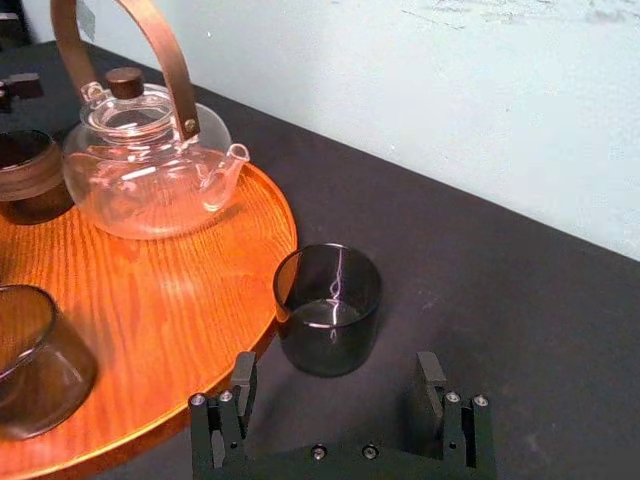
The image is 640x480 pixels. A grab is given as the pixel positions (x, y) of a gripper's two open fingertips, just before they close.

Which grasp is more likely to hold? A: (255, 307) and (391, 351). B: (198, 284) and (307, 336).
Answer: A

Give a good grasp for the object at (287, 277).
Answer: [[259, 306], [395, 311]]

